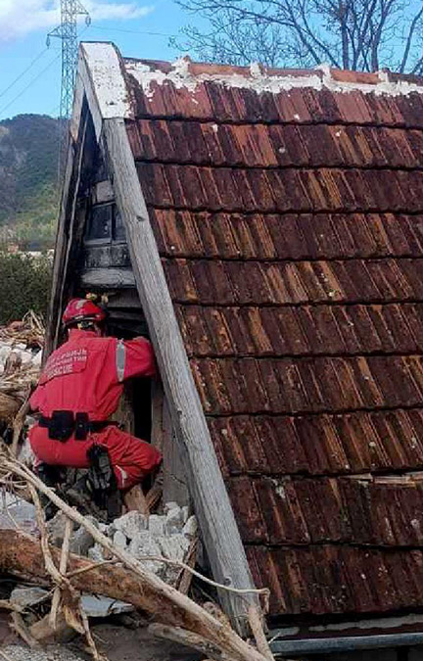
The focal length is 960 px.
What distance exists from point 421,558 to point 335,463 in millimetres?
626

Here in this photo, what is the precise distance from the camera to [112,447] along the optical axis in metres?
6.28

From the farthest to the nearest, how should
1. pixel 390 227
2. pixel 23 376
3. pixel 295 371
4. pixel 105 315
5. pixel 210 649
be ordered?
pixel 23 376 → pixel 105 315 → pixel 390 227 → pixel 295 371 → pixel 210 649

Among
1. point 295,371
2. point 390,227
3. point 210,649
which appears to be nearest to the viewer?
point 210,649

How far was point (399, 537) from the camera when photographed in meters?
4.71

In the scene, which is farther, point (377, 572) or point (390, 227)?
point (390, 227)

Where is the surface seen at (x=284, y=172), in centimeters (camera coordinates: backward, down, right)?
(-644, -102, 47)

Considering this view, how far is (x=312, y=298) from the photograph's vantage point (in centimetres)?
572

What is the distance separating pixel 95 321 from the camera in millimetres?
7082

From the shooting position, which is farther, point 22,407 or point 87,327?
point 22,407

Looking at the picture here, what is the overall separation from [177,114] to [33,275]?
91.0ft

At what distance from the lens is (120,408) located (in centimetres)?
824

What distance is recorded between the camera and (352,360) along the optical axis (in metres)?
5.46

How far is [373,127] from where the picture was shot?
7.02 m

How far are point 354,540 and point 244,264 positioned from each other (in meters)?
1.86

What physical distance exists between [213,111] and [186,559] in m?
3.14

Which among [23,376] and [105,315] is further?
[23,376]

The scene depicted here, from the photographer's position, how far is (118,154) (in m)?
6.12

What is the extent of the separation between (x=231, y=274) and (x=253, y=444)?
1.21 metres

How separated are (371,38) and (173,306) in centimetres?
1755

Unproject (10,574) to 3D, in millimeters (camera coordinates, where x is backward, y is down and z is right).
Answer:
(-5577, 1446, -1194)

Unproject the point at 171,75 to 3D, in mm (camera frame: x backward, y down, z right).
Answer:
(-6774, -1746, -281)

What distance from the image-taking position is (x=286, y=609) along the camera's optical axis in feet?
14.2
